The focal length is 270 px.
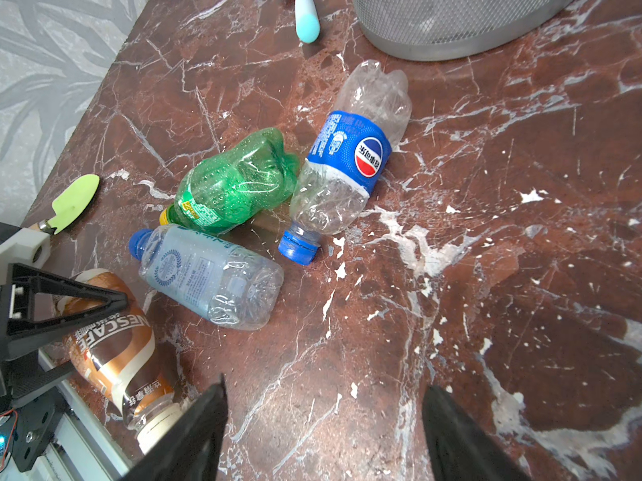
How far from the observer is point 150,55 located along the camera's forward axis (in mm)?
474

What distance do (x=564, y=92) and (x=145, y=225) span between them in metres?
0.428

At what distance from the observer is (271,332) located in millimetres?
230

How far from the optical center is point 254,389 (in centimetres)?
22.0

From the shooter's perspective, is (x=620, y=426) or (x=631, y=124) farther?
(x=631, y=124)

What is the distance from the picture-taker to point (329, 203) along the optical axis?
7.97 inches

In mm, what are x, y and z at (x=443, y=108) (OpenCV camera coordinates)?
(103, -104, 230)

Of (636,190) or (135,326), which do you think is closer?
(636,190)

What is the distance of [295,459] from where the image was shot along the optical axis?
19.3cm

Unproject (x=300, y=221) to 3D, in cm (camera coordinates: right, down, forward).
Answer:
(-1.6, -1.3, 20.9)

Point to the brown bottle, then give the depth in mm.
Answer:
(120,350), 217 mm

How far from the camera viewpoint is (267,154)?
0.211m

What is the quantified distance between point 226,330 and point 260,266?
8.4cm

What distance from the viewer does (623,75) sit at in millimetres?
186

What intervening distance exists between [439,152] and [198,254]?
0.679 ft

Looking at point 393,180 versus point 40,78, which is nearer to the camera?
point 393,180

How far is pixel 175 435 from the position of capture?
2.72 inches

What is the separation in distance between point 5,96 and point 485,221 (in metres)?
0.760
